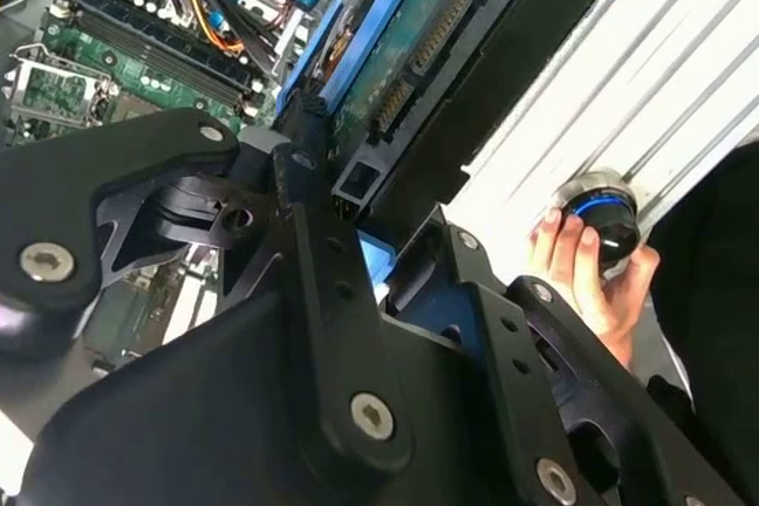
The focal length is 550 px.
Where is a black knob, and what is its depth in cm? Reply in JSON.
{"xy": [608, 210], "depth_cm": 44.7}
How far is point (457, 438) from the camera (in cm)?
7.4
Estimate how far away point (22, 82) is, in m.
0.393
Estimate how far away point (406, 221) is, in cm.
13.0
